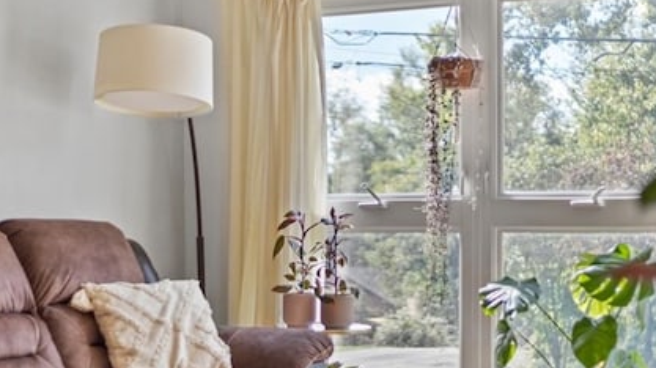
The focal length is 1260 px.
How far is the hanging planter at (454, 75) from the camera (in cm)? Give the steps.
Edges: (427, 69), (480, 72)
Real size ≈ 21.2 cm
Apparent size = √((480 − 427)² + (72 − 69)²) = 53 px
Depth = focal length × real size / apparent size = 1260 × 21.2 / 53 = 504.0 cm
